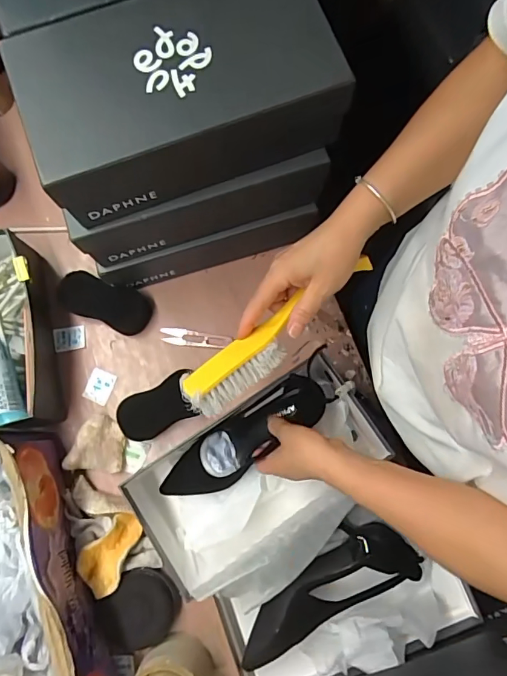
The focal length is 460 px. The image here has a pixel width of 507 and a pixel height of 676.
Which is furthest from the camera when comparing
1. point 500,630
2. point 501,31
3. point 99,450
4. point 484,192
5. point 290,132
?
point 99,450

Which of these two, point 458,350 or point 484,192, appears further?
point 458,350

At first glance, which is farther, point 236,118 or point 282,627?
point 282,627

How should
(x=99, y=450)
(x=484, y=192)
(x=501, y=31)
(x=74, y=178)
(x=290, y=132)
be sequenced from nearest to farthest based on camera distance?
(x=484, y=192) → (x=501, y=31) → (x=74, y=178) → (x=290, y=132) → (x=99, y=450)

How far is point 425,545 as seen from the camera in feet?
1.264

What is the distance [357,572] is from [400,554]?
58 millimetres

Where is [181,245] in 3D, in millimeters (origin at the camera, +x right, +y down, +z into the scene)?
(-93, -120, 598)

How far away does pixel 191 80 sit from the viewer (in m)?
0.420

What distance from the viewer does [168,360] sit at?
25.90 inches

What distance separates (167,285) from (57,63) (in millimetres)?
318

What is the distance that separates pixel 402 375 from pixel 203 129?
0.305 metres

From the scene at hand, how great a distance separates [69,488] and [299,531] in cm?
31.2

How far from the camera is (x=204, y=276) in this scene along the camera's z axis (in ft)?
2.254

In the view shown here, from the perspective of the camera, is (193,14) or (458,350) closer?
(458,350)

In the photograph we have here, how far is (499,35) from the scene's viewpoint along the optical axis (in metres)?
0.313

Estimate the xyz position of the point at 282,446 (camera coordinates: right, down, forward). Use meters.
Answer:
(0.034, 0.124, 0.520)

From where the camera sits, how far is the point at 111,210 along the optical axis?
479 millimetres

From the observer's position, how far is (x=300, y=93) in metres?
0.411

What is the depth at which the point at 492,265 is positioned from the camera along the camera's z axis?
272 mm

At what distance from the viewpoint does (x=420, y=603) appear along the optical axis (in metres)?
0.575

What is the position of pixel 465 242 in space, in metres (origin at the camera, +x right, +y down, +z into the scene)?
(0.136, -0.061, 0.292)

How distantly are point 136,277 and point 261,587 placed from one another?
1.413 ft

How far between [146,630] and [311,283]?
473 mm
